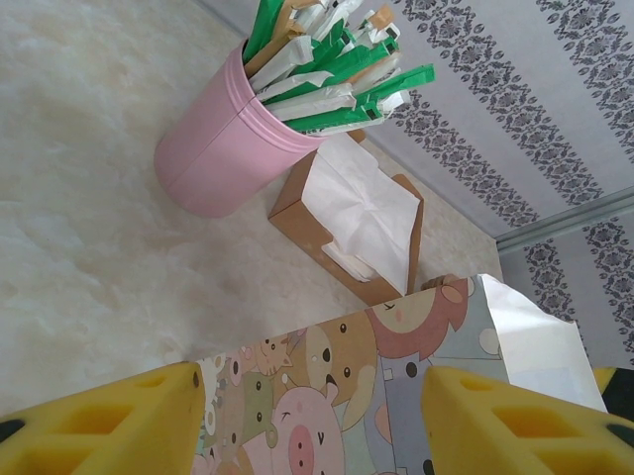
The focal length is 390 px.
Prompt: Depth-wise, which is further back, the cartoon-printed paper bag at <297, 361> or point <390, 38>?
Response: Point <390, 38>.

Prompt: Guess how far point <413, 196> is from the lens. Use inches.
Response: 24.7 in.

Prompt: Is the distance from the camera to point <210, 34> greater than the distance to the cartoon-animal-print bag at <327, 396>?
Response: Yes.

Prompt: Distance of point <597, 65> from the lens (inches)?
Response: 23.6 in.

